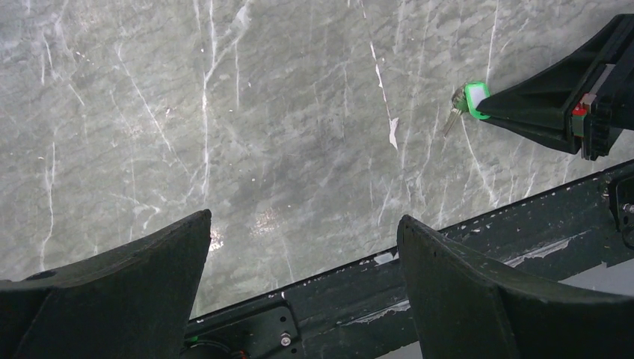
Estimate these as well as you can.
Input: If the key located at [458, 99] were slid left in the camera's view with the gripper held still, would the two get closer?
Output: yes
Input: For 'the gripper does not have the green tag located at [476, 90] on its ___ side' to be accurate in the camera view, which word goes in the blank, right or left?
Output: left
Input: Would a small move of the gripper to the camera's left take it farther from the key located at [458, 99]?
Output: yes
